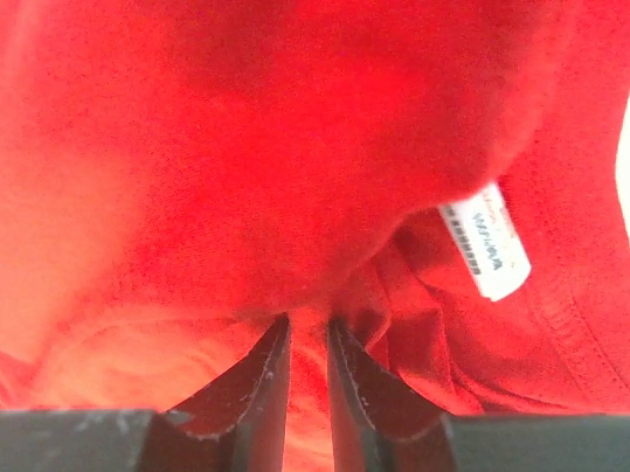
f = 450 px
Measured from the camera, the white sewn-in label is 5 in away.
